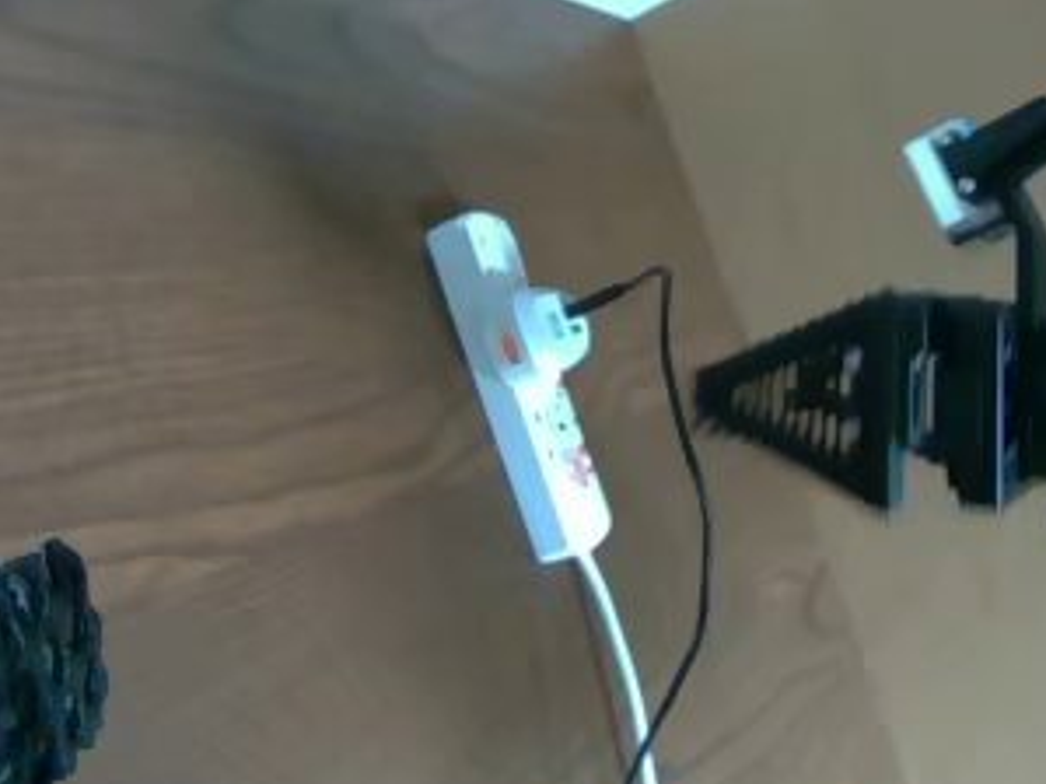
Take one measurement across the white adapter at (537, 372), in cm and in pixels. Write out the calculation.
True size ≈ 20.4 cm
Edges: (482, 213), (597, 543)
Size in the image = sqrt((597 - 482)^2 + (543 - 213)^2) = 349 px
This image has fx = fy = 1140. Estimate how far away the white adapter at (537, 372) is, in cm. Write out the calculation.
Distance from the camera = focal length * true size / size in the image = 1140 * 20.4 / 349 = 66.6 cm
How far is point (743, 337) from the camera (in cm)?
103.2
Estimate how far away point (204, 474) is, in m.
0.467
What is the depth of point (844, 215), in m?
0.990
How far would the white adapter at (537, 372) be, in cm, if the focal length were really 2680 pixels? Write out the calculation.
Distance from the camera = focal length * true size / size in the image = 2680 * 20.4 / 349 = 156.7 cm
